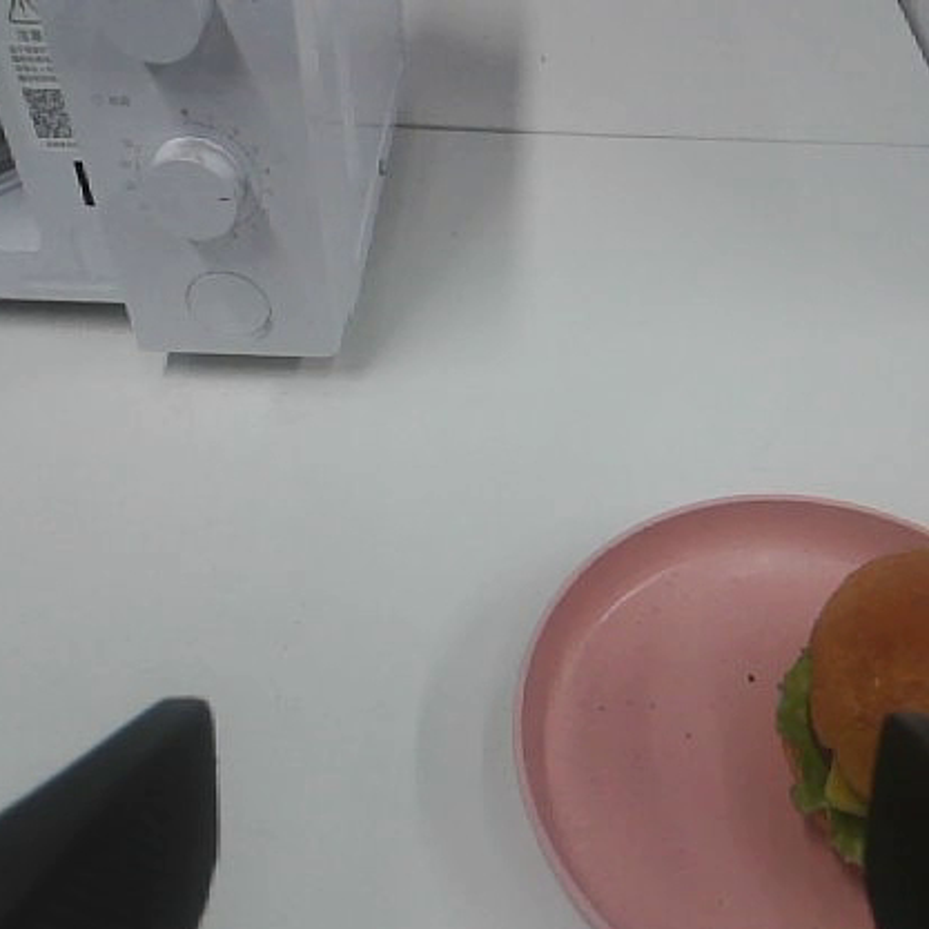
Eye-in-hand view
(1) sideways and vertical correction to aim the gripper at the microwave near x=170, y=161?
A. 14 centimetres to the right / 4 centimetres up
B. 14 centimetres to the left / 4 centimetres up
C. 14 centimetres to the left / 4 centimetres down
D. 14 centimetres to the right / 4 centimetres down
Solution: B
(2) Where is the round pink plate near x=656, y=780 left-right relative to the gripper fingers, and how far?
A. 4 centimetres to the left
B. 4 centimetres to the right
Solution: B
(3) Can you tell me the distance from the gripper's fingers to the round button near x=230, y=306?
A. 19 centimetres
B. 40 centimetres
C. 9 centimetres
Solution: B
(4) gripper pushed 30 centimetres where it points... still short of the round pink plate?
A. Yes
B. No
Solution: B
